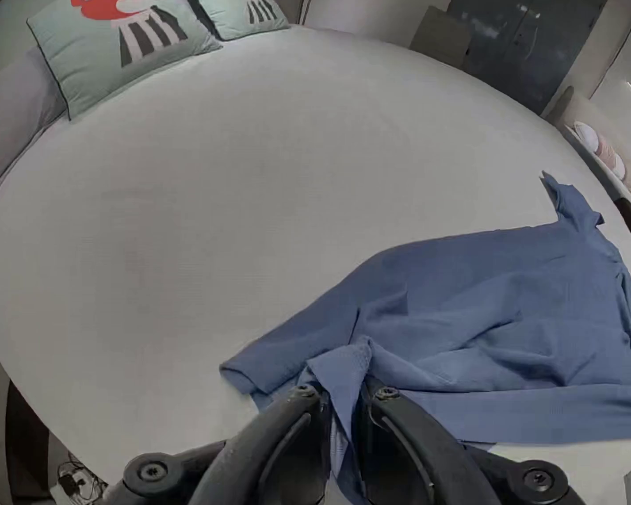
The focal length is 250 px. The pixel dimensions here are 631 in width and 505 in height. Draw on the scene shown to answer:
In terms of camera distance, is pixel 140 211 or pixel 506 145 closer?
pixel 140 211

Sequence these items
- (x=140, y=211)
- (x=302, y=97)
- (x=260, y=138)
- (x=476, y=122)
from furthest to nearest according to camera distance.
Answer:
(x=476, y=122)
(x=302, y=97)
(x=260, y=138)
(x=140, y=211)

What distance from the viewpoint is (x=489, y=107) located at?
512 millimetres

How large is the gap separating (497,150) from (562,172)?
11.60 inches

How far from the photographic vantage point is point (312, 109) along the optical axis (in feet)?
0.95

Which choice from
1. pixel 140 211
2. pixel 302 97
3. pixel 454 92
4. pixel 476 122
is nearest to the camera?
pixel 140 211

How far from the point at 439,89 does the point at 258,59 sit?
16.43 inches

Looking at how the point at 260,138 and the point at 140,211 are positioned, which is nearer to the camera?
the point at 140,211

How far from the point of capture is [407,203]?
206 millimetres

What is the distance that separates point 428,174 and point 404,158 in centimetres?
3.1

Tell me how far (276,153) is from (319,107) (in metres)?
0.12

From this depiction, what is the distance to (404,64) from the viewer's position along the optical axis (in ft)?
1.93

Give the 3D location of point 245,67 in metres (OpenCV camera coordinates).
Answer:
(-0.144, -0.349, 0.387)

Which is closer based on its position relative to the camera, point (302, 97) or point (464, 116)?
point (302, 97)

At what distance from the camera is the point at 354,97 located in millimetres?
334

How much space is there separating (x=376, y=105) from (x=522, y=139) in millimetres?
405

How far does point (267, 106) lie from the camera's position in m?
0.28

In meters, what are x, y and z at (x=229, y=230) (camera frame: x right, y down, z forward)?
(-0.060, -0.016, 0.171)

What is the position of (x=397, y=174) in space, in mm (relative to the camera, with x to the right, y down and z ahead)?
(77, -77, 228)

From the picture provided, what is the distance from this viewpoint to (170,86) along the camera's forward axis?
326 millimetres

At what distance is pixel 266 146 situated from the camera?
9.06 inches

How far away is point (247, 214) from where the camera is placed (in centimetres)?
18.0

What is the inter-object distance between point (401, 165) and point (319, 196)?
10.4cm
